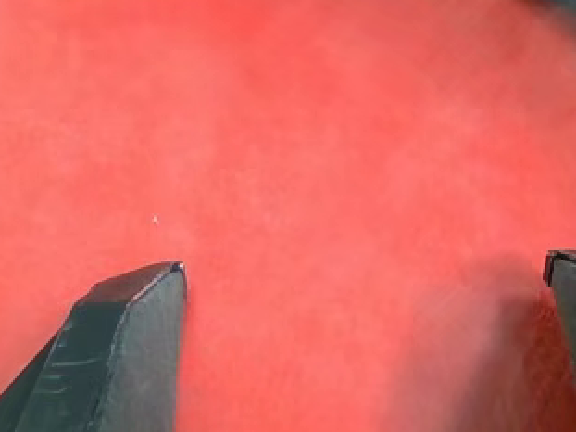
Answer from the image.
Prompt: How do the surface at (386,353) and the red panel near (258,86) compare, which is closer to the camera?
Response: The surface at (386,353), by the look of it.

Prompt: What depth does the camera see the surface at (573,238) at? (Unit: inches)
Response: Depth: 4.6 inches.

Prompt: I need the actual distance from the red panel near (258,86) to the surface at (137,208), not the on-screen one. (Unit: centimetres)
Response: The distance is about 3.2 centimetres.

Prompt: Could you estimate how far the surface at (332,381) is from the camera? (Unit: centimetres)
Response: It's 10.5 centimetres away.

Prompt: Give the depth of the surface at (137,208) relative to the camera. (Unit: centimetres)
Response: 11.7 centimetres or so.

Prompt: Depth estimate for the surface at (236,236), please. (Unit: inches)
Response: 4.6 inches from the camera.

